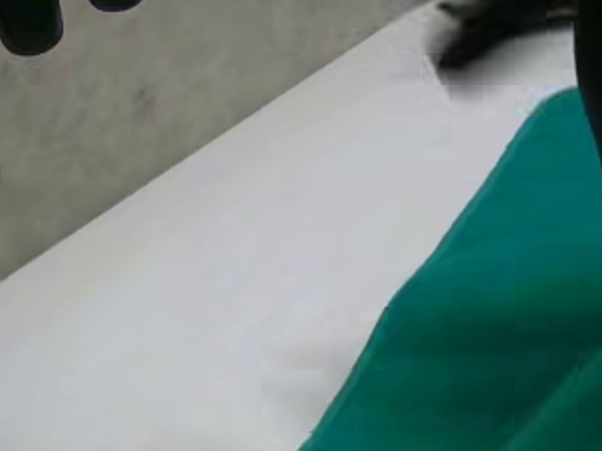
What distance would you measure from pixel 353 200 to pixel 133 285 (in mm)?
157

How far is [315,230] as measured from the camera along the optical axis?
0.47 m

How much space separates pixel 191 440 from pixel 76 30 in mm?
506

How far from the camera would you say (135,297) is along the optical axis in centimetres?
49.2

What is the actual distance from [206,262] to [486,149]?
186 millimetres

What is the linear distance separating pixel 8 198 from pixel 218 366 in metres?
0.39

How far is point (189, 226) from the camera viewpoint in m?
0.58

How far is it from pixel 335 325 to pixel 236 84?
527 millimetres

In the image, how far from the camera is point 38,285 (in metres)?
0.62

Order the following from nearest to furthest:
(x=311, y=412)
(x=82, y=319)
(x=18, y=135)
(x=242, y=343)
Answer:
(x=311, y=412)
(x=242, y=343)
(x=82, y=319)
(x=18, y=135)

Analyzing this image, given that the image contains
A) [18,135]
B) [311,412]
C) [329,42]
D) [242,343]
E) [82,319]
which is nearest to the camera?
[311,412]

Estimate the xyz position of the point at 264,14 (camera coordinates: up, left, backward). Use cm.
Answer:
(22.9, 4.1, -86.4)

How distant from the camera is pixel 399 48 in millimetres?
835

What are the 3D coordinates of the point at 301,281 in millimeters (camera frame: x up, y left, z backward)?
(-31, 0, -415)

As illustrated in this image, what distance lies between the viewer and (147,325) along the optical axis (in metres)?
0.45

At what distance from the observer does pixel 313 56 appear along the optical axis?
914mm

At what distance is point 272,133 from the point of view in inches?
28.90

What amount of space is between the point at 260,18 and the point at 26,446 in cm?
59.7

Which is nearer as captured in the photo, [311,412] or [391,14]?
[311,412]

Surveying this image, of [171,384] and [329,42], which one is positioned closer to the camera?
[171,384]

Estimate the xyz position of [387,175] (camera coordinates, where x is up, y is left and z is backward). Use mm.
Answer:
(32, -55, -507)

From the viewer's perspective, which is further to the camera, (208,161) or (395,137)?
(208,161)

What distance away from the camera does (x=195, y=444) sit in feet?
1.04
